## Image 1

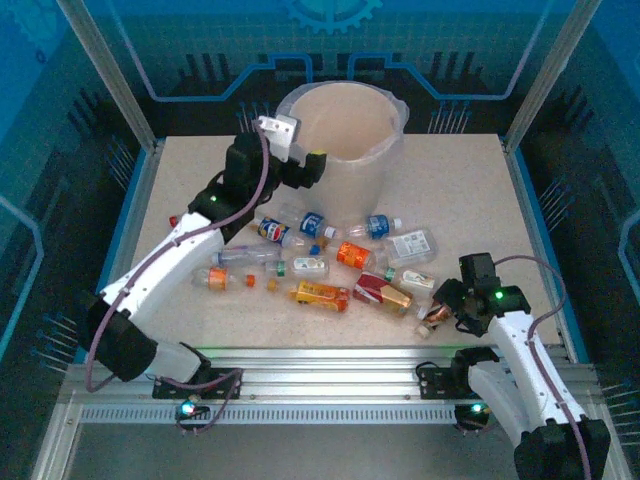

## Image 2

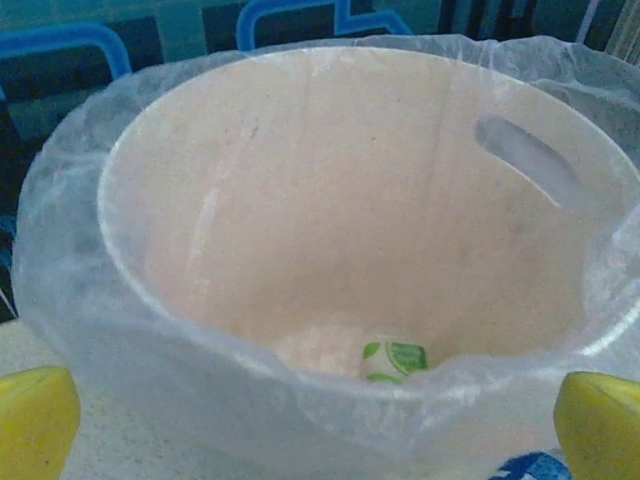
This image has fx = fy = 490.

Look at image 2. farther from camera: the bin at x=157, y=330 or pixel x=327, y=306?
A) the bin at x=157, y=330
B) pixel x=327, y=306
B

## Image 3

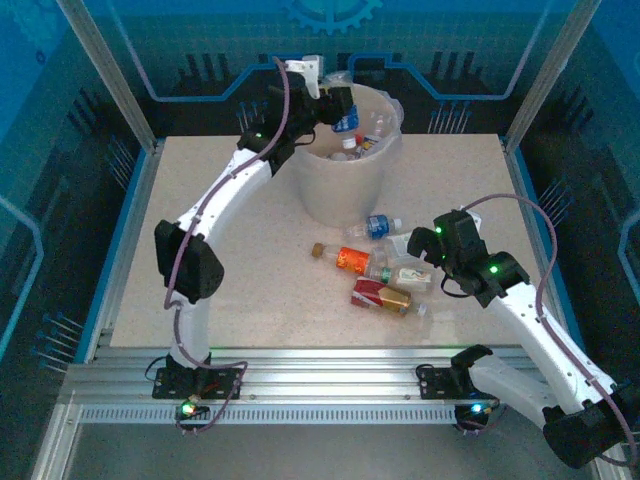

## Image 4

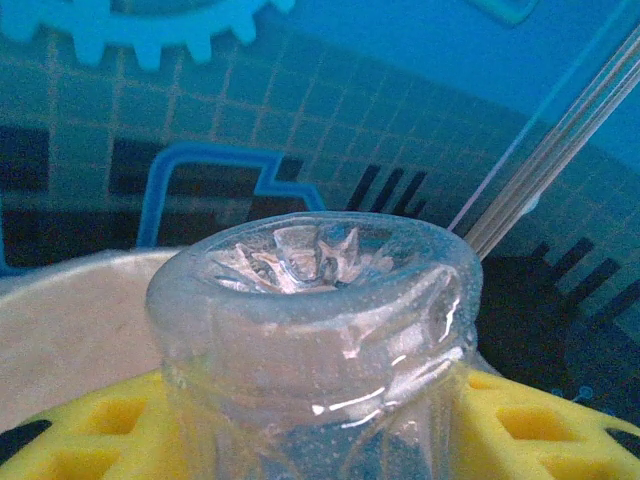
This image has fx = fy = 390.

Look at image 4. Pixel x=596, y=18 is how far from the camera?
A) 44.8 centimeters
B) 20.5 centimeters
A

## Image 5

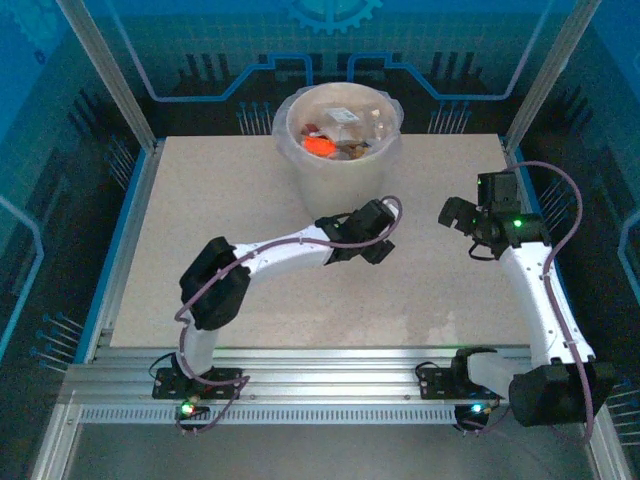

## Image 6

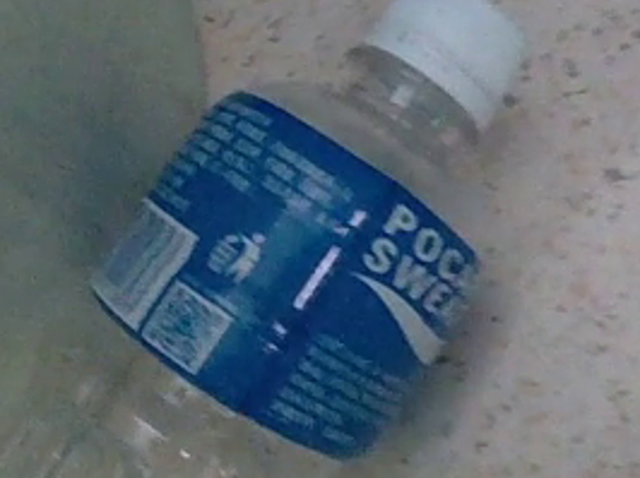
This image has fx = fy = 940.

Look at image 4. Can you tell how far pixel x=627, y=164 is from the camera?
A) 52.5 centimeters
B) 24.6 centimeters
A

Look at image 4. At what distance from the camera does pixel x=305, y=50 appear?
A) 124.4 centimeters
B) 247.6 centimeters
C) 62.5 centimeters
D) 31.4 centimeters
D

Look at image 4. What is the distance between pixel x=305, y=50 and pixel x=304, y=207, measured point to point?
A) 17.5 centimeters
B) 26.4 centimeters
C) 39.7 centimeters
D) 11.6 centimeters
A

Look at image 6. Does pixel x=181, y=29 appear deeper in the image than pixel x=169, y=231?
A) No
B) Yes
B

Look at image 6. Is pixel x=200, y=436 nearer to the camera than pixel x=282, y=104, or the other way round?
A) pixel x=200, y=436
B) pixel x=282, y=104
B

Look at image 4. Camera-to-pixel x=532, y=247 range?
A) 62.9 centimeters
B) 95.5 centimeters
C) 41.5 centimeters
A

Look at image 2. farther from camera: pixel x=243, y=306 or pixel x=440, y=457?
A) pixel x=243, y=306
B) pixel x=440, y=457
A

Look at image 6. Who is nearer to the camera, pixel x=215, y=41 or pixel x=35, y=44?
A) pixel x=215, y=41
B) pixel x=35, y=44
B

